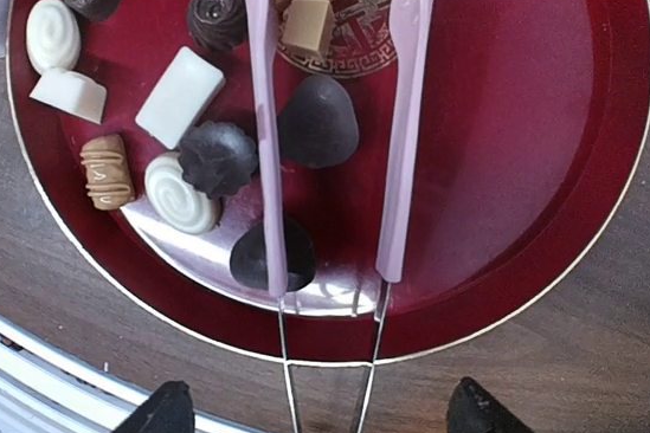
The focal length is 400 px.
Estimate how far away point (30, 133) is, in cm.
14.6
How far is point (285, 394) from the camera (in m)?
0.184
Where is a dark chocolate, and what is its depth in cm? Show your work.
Location: (316, 121)
Opposite edges: (318, 75), (318, 168)
Size in the image = 168 - 75 = 93 px
True size ≈ 3.4 cm
Distance = focal length × true size / size in the image = 400 × 3.4 / 93 = 14.6 cm
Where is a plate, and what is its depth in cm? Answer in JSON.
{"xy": [520, 85], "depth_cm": 16.2}
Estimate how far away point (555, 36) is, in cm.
15.9
